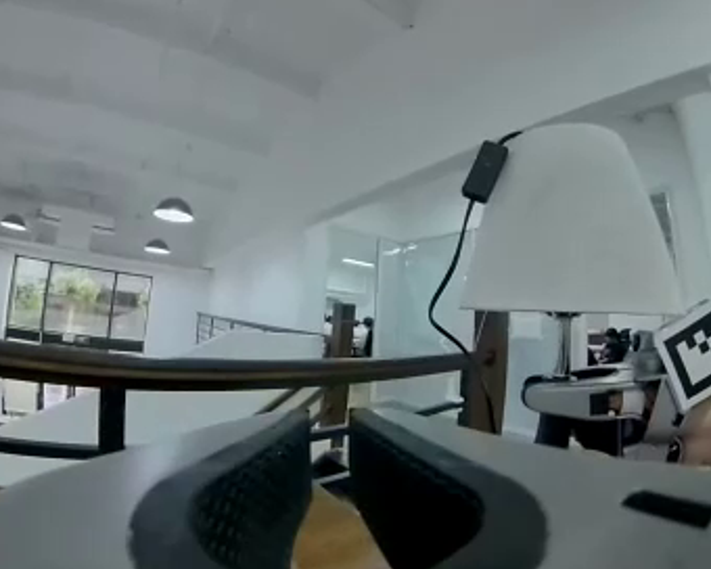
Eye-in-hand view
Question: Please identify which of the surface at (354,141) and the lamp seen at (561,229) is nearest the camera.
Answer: lamp seen at (561,229)

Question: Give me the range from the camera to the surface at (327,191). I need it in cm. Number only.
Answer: 276.2

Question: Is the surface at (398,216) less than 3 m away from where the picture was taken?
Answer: No

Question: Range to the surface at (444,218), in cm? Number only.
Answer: 393.3

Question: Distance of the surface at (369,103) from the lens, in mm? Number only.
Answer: 2366

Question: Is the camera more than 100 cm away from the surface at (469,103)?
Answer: Yes

